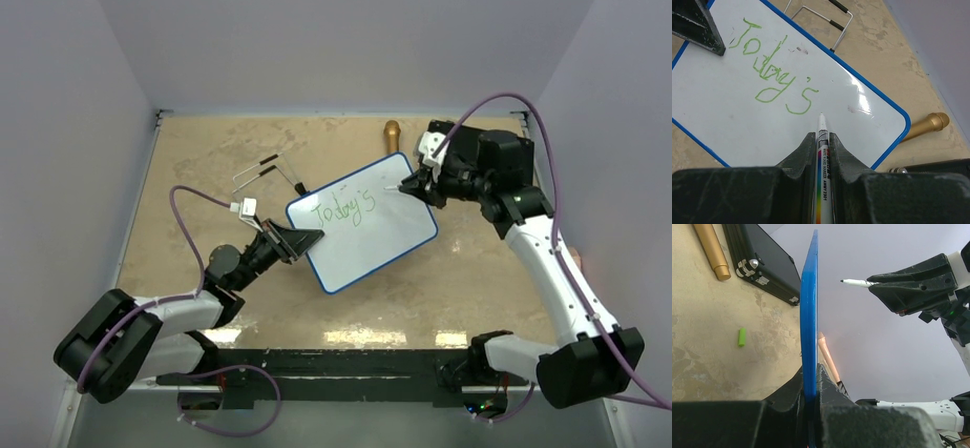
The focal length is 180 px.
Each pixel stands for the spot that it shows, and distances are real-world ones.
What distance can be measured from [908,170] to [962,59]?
33.4cm

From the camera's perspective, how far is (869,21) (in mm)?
575

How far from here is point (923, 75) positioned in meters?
0.551

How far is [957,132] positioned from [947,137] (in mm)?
41

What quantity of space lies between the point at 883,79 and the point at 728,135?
0.419m

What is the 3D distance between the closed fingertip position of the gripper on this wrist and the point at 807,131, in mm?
92

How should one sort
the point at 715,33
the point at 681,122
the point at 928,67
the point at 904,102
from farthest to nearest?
1. the point at 928,67
2. the point at 904,102
3. the point at 681,122
4. the point at 715,33

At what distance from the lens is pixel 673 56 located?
41.3cm

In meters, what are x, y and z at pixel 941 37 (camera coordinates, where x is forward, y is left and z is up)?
(0.505, -0.327, 0.217)

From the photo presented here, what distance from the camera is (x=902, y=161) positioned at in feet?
1.461

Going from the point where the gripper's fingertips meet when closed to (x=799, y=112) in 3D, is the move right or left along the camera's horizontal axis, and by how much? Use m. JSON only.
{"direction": "left", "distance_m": 0.032}

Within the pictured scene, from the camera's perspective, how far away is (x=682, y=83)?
0.249 metres

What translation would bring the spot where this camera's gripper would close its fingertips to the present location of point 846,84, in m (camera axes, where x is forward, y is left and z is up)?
(0.083, -0.029, 0.057)

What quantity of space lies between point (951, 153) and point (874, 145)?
1.225 ft

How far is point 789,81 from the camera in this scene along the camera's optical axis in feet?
0.779

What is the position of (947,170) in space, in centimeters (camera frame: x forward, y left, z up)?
(39.3, -26.8, -12.1)

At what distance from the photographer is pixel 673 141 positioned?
35.8 centimetres

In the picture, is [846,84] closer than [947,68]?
Yes

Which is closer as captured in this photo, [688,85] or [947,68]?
[688,85]

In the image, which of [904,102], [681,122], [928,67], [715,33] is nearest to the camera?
[715,33]

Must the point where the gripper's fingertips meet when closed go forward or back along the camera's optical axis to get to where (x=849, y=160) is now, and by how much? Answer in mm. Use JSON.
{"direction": "back", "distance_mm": 58}

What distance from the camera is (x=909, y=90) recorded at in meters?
0.522

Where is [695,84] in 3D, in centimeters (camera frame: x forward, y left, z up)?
(24.8, 17.7, 4.1)

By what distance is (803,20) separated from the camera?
52.3 centimetres

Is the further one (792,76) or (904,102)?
(904,102)

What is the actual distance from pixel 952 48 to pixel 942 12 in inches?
3.87

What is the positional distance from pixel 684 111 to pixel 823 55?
206 mm
